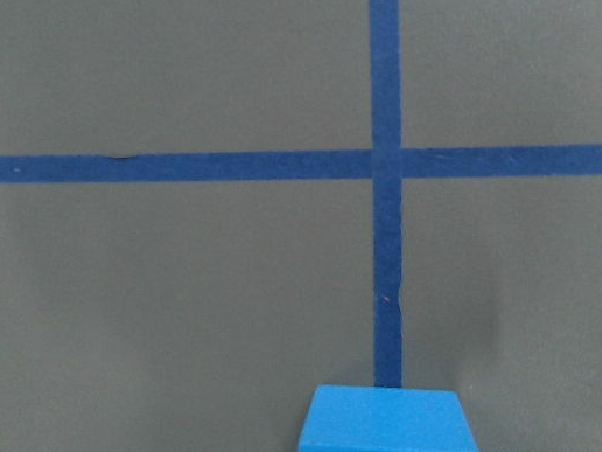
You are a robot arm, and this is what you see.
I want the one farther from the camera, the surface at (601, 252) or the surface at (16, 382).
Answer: surface at (16, 382)
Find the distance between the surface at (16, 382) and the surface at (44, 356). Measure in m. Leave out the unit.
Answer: 0.016
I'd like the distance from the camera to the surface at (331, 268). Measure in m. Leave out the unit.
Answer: 0.187
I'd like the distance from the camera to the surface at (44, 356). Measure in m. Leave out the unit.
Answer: 0.206
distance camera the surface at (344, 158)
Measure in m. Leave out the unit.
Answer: 0.185
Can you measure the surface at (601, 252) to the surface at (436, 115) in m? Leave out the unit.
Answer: 0.072
